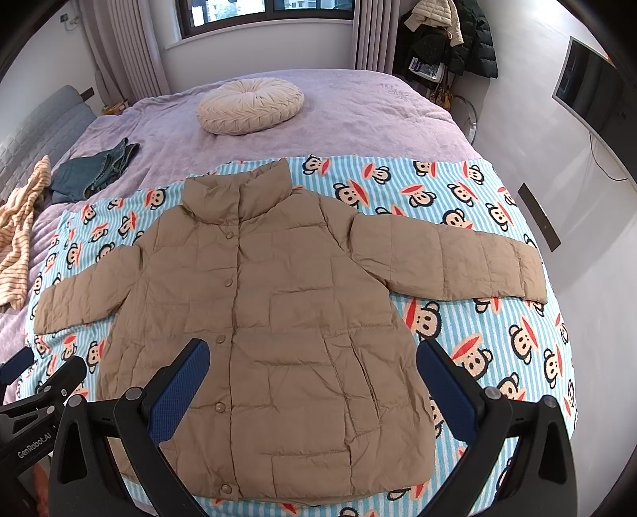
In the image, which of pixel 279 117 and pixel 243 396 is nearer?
pixel 243 396

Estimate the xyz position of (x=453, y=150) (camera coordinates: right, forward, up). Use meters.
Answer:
(0.431, 0.587, 0.369)

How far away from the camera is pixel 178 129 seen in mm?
748

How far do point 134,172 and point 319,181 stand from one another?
2.131ft

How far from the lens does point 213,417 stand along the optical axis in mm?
275

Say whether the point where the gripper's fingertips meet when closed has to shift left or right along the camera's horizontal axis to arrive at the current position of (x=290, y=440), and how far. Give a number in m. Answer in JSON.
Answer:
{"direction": "left", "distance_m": 0.028}

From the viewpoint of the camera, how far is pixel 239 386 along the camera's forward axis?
302 mm

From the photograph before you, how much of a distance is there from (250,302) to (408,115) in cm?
83.3

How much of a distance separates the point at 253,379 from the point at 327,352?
11.1cm

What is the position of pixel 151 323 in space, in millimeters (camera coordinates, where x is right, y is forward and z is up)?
(-282, 359, -92)

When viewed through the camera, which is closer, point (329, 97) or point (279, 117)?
point (279, 117)

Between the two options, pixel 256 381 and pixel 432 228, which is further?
pixel 432 228

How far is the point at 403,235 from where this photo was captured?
16.98 inches

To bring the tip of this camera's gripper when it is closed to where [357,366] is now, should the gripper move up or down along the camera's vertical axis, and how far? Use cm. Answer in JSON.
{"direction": "down", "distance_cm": 9.4}

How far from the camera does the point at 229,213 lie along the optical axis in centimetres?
44.9

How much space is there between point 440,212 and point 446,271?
16.1 cm

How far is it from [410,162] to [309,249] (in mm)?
391

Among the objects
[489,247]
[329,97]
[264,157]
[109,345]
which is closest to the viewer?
[109,345]

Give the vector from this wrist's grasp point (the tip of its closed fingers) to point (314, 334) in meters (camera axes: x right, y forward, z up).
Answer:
(0.003, 0.215, -0.053)

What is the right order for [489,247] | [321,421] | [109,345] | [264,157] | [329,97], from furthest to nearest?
[329,97] → [264,157] → [489,247] → [109,345] → [321,421]

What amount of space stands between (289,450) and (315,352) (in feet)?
0.473

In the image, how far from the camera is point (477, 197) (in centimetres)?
48.1

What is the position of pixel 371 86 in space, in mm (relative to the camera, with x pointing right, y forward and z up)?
(274, 863, 846)

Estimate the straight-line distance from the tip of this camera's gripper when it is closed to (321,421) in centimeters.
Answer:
21.6

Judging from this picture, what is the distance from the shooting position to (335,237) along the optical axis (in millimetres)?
427

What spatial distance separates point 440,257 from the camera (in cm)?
40.3

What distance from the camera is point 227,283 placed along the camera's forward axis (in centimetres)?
39.6
